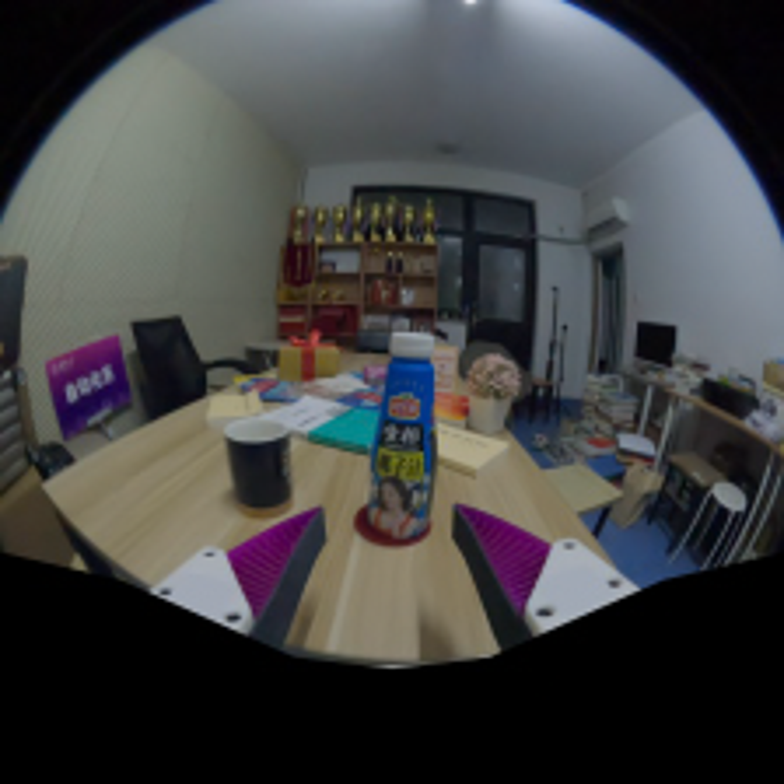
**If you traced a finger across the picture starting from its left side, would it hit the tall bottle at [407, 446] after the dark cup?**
Yes.

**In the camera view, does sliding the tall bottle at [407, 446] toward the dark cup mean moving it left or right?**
Left.

